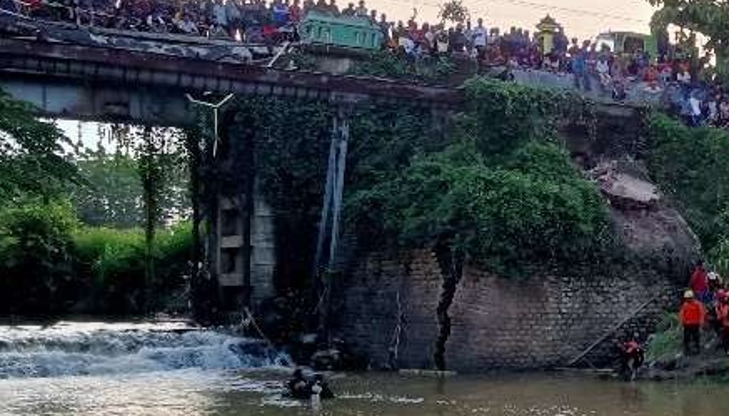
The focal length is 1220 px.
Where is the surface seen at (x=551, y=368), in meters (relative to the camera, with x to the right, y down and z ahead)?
(3.72, 3.19, 24.25)

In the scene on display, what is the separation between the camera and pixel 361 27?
2928 cm

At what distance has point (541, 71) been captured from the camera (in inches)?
1224

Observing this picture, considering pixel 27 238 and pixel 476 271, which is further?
pixel 27 238

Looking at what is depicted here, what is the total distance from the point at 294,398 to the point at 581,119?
13.9 meters

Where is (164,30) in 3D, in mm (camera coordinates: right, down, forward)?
(-4564, -4033, 27770)

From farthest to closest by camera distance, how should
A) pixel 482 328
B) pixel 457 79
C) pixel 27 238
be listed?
1. pixel 27 238
2. pixel 457 79
3. pixel 482 328

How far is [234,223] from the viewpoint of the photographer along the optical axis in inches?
1187

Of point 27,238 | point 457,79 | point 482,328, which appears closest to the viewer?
point 482,328

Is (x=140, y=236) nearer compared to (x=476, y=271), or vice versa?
(x=476, y=271)

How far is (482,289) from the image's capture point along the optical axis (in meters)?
24.3

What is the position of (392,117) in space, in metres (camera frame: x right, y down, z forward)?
(0.65, -2.08, 27.99)

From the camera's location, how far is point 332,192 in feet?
88.5

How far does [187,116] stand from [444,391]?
10462 millimetres

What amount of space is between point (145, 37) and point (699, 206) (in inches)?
544

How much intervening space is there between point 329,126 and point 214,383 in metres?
8.32

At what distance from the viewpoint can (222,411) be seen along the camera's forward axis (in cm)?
1721

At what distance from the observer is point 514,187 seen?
24589mm

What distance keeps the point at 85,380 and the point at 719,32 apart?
23057mm

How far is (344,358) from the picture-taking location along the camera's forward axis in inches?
1003

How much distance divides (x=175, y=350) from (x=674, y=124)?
552 inches

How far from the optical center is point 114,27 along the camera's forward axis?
2727 cm
